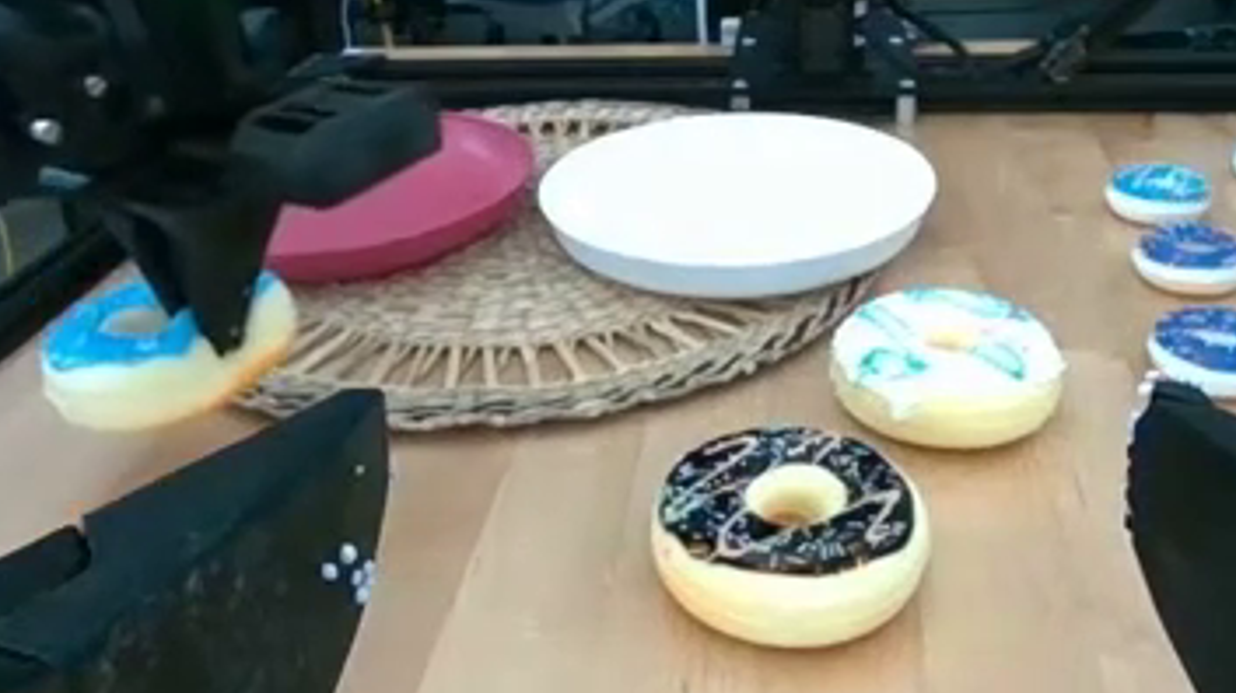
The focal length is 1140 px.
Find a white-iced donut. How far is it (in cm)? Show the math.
Location: (943, 355)
Endpoints: (831, 367), (1062, 367)
Span in pixels = 1062 - 831 = 231 px
Real span ≈ 8.1 cm
Depth = focal length · real span / span in pixels = 1140 · 8.1 / 231 = 40.0 cm
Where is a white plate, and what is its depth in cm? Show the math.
Location: (733, 204)
Endpoints: (540, 204), (929, 204)
Span in pixels = 929 - 540 = 389 px
Real span ≈ 18.1 cm
Depth = focal length · real span / span in pixels = 1140 · 18.1 / 389 = 53.0 cm
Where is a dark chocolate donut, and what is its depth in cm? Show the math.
Location: (709, 519)
Endpoints: (660, 502), (912, 502)
Span in pixels = 912 - 660 = 252 px
Real span ≈ 7.4 cm
Depth = focal length · real span / span in pixels = 1140 · 7.4 / 252 = 33.5 cm
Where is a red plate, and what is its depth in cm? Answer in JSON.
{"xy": [477, 194], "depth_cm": 59.2}
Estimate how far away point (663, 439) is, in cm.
41.5
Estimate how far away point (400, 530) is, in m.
0.374
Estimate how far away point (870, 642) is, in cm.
32.0
